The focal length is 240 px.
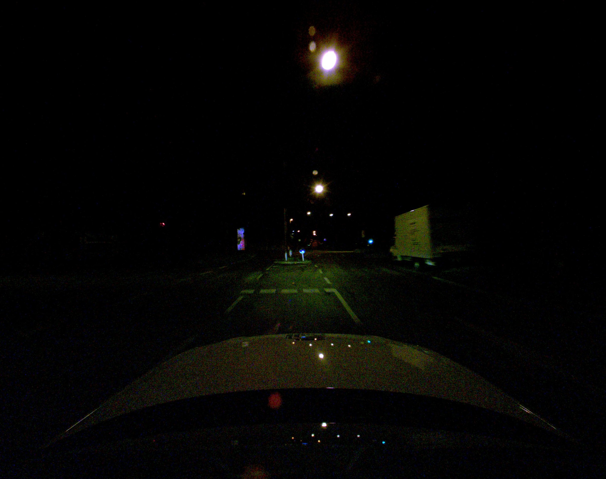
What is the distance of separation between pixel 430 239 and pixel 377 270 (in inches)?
127

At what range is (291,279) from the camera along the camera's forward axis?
1033cm

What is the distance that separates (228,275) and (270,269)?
2784 millimetres

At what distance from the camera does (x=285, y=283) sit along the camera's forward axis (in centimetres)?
912

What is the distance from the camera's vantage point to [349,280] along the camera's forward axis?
9550 millimetres

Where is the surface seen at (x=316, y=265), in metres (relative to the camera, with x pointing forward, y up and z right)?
(15.83, -1.68, 0.86)

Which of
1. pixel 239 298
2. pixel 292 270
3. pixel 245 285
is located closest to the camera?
pixel 239 298

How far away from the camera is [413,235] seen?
12.0 m

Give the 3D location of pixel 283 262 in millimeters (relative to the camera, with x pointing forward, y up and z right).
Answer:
(18494, -1741, -1457)

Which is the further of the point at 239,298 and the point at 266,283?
the point at 266,283

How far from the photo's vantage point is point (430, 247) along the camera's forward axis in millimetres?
10284

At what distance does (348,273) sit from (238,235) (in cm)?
2777

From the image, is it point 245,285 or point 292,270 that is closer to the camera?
point 245,285

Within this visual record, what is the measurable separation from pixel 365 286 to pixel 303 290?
7.38ft

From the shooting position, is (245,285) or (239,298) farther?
(245,285)

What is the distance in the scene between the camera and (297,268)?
14.5 meters

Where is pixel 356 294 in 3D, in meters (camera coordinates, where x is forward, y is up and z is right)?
(7.09, -1.59, 1.57)

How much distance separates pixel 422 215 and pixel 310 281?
599 cm

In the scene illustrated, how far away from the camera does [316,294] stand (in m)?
7.09

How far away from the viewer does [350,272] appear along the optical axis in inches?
474

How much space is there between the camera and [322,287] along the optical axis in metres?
8.19

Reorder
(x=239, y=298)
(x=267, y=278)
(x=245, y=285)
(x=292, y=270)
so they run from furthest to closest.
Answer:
(x=292, y=270) → (x=267, y=278) → (x=245, y=285) → (x=239, y=298)

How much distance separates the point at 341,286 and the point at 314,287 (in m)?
0.92
